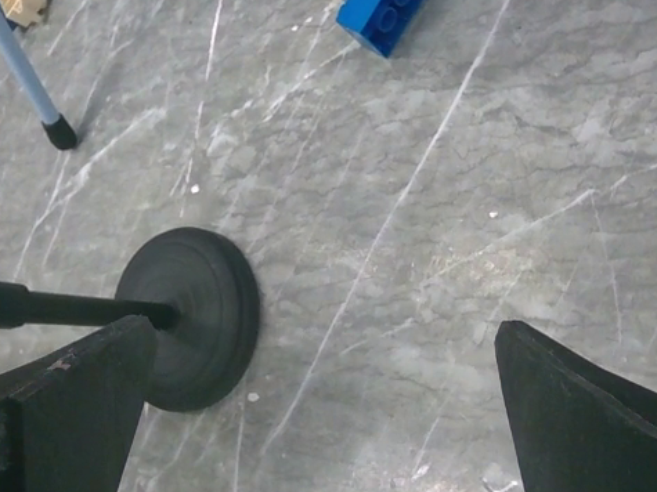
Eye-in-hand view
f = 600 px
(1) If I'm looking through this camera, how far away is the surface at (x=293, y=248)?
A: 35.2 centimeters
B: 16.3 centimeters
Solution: A: 35.2 centimeters
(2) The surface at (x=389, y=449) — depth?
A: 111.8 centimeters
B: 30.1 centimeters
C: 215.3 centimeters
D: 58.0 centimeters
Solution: B: 30.1 centimeters
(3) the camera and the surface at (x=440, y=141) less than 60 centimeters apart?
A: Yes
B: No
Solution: A: Yes
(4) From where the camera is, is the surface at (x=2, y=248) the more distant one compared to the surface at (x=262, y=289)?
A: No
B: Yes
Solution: B: Yes
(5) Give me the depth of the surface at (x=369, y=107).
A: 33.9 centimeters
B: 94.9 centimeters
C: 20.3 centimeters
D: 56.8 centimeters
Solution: A: 33.9 centimeters
